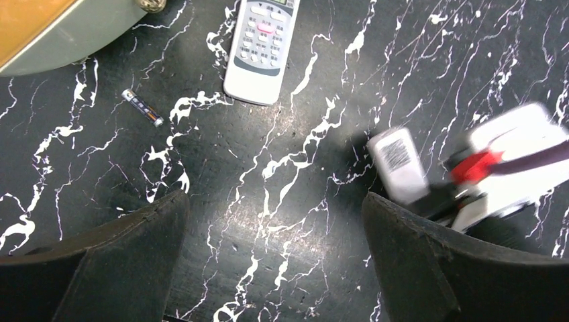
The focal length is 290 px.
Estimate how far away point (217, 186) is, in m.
0.298
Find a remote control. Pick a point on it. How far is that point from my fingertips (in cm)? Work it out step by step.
Where the fingertips would meet: at (274, 198), depth ≈ 14.9 cm
Remote control: at (267, 16), depth ≈ 27.0 cm
Ahead = object depth - fingertip depth = 27.0 - 14.9 = 12.1 cm
Right of the fingertips ≈ -0.9 cm
Down from the fingertips ≈ -15.6 cm
Straight-line distance = sqrt(ahead^2 + right^2 + down^2) = sqrt(12.1^2 + (-0.9)^2 + (-15.6)^2) = 19.8 cm
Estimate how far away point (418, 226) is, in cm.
9.8
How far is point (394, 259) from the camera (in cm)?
11.1
